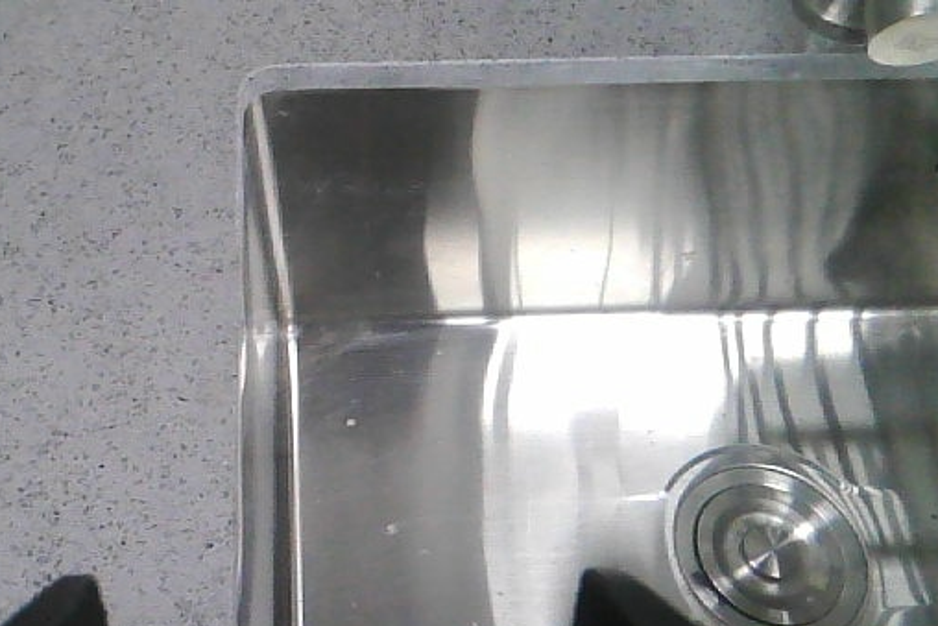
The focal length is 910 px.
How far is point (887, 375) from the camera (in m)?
0.587
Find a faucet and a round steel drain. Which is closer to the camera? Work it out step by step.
Faucet: pixel (907, 32), depth ≈ 37.7 cm
Round steel drain: pixel (763, 540), depth ≈ 53.9 cm
Compare the depths: 37.7 < 53.9
Answer: faucet
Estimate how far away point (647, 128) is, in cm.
44.4
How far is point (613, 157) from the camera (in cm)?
46.2
